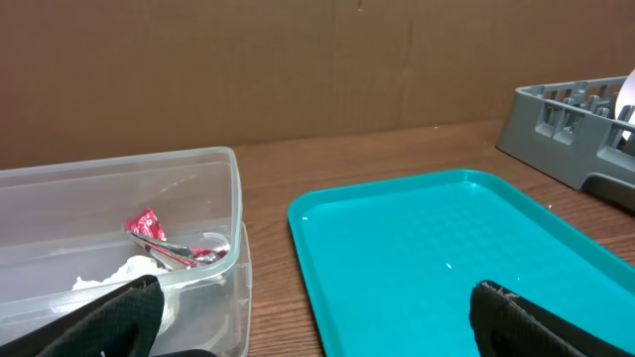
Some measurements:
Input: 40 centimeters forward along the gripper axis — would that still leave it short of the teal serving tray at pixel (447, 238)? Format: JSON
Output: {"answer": false}
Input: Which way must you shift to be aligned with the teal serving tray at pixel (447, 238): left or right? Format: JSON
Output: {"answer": "right"}
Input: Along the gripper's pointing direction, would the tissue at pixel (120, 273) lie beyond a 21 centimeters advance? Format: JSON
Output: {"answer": false}
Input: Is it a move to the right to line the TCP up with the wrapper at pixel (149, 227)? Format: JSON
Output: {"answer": false}
